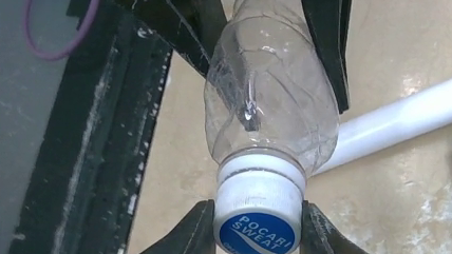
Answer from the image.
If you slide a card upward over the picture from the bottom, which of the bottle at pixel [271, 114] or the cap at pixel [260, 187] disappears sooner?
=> the cap
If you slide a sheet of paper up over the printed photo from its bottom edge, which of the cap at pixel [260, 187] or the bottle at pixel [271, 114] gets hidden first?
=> the cap
